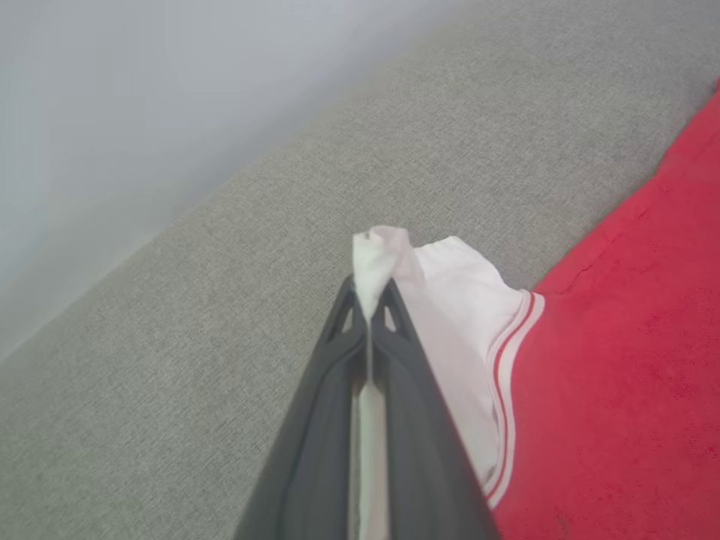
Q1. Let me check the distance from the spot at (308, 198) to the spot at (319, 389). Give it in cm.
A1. Roughly 22.3 centimetres.

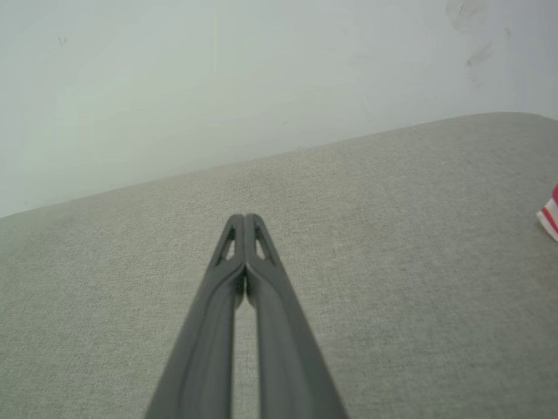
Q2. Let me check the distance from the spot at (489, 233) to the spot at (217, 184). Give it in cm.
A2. Roughly 29.4 centimetres.

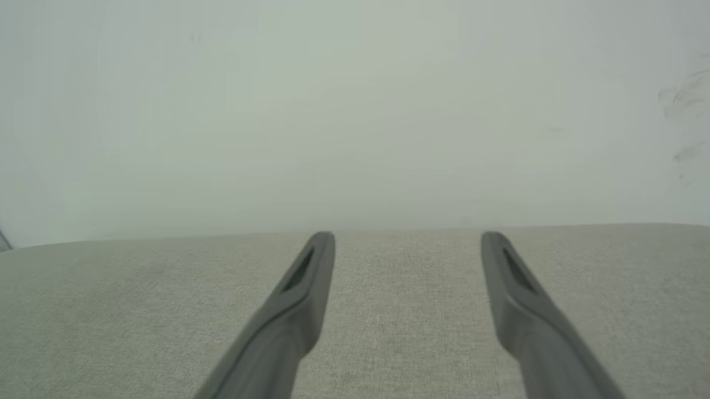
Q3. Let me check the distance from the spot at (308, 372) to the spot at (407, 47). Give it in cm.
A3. Roughly 46.0 centimetres.

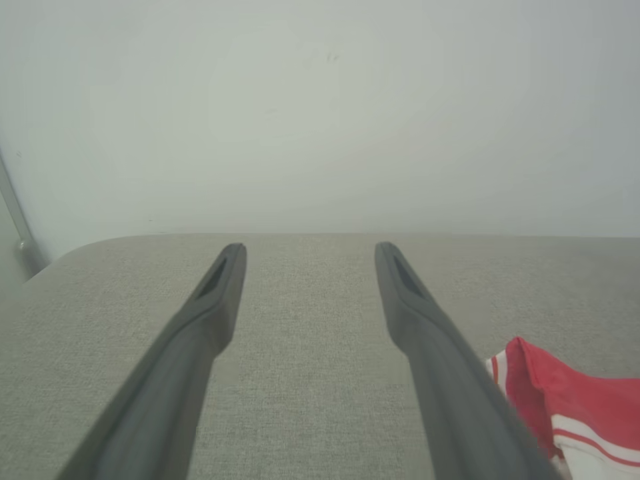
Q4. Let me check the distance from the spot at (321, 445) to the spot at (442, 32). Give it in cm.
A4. Roughly 63.5 centimetres.

